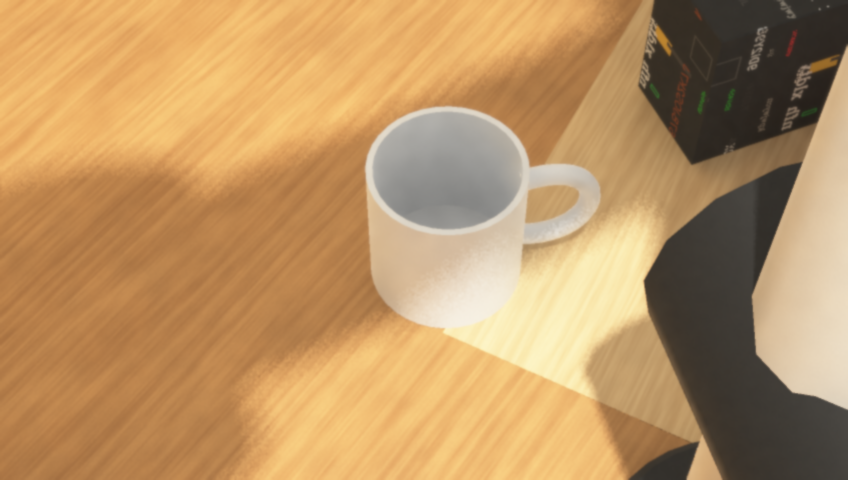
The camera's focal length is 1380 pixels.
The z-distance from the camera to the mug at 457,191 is 0.691 meters.
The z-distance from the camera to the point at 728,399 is 0.407 meters.
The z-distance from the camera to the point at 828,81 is 0.709 meters.
